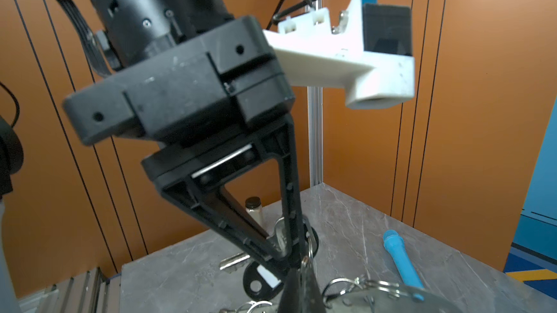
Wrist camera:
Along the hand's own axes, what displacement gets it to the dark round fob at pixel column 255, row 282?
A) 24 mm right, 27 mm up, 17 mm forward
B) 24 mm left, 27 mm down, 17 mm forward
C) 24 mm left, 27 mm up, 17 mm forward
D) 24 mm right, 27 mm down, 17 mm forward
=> B)
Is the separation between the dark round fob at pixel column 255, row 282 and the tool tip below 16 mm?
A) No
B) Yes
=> A)
